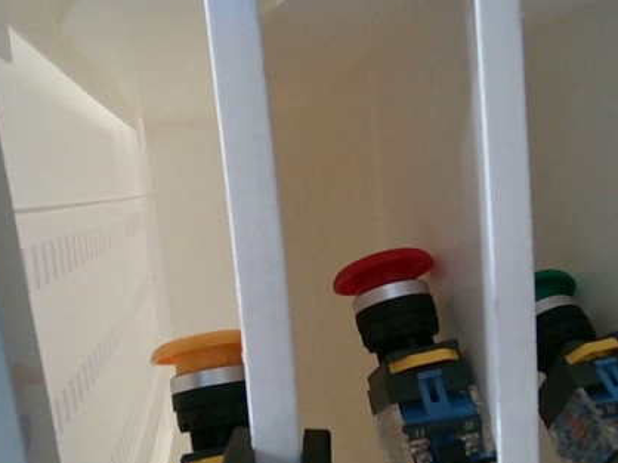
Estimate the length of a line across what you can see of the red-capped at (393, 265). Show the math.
Actual span: about 3.7 cm
Edge pixels: (333, 283), (430, 255)
Apparent span = sqrt((430 - 333)^2 + (283 - 255)^2) = 101 px
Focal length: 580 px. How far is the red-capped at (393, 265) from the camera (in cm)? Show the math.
Distance from the camera = focal length * actual span / apparent span = 580 * 3.7 / 101 = 21.2 cm
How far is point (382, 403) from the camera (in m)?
0.194
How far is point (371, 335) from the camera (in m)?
0.201
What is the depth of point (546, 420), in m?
0.217
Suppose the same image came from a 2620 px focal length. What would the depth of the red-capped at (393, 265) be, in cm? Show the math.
Distance from the camera = focal length * actual span / apparent span = 2620 * 3.7 / 101 = 96.0 cm
